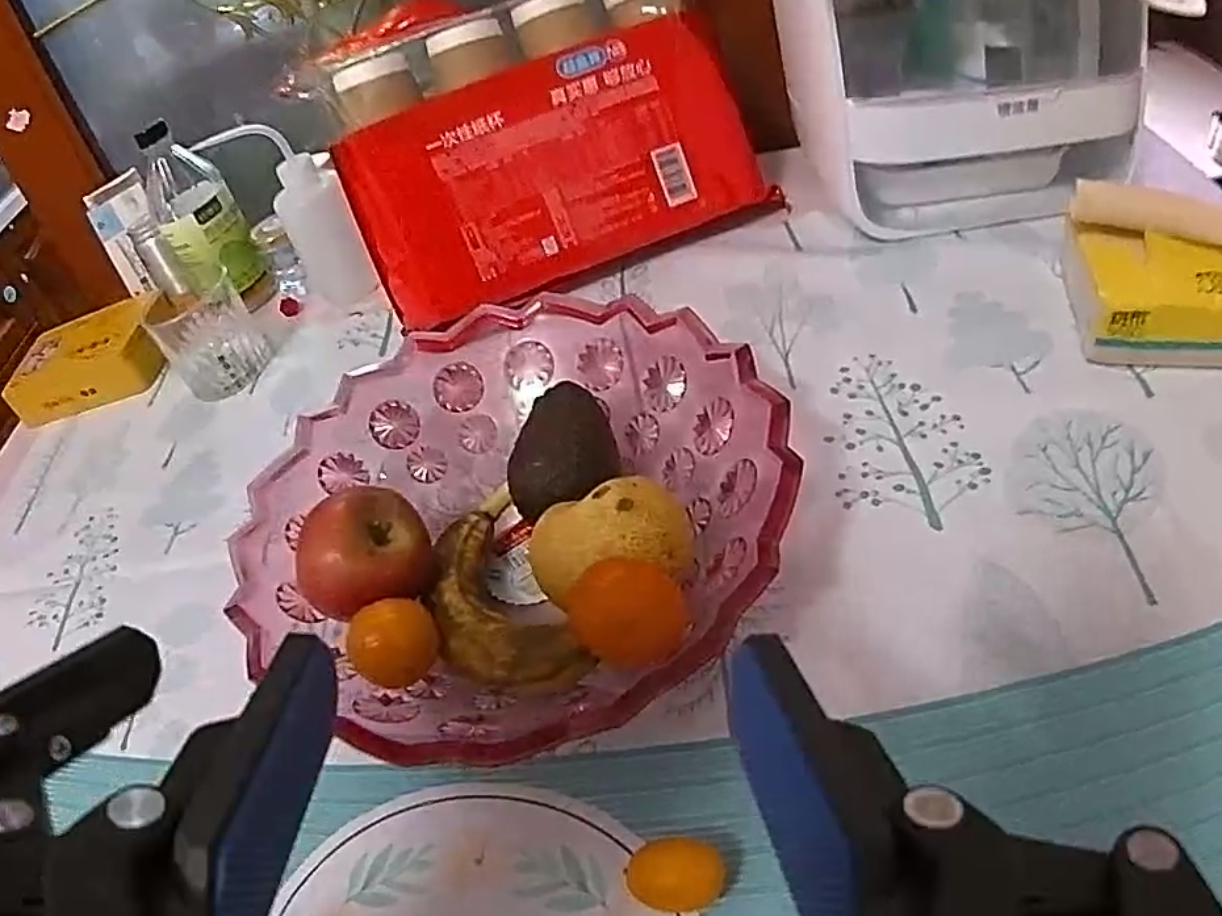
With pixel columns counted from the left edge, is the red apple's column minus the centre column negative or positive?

negative

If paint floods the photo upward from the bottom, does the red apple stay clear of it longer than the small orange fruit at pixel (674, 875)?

yes

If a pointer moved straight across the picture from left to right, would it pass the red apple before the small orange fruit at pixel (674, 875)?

yes

